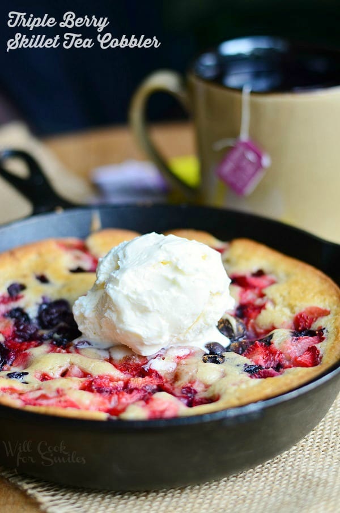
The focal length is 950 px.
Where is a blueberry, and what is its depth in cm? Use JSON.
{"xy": [22, 325], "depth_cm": 39.2}
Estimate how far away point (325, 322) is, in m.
0.384
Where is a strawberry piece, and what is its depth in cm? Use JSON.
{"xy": [253, 281], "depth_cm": 42.0}
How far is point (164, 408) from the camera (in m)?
0.334
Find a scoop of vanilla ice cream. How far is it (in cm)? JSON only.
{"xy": [154, 294], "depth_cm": 36.2}
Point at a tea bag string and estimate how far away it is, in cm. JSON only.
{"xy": [243, 121], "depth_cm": 48.2}
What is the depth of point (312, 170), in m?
0.479
